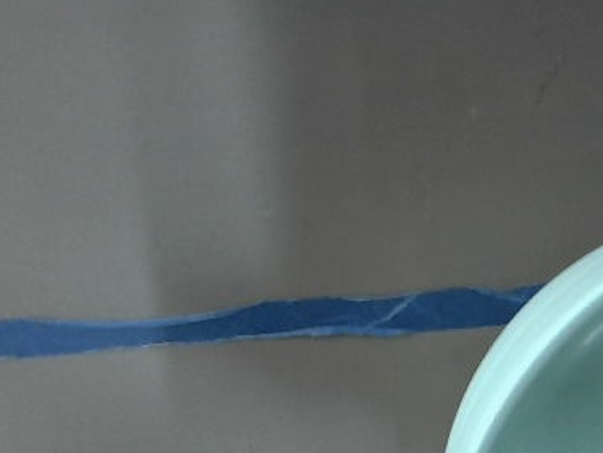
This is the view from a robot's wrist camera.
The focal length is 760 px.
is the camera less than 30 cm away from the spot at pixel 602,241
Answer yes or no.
yes

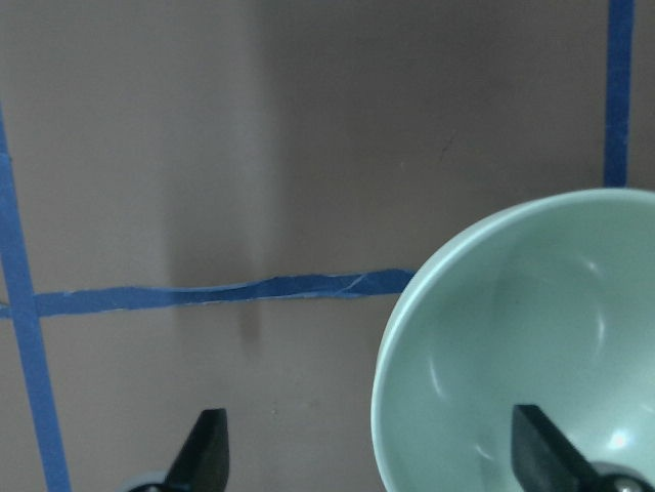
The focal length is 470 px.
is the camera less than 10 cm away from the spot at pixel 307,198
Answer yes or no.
no

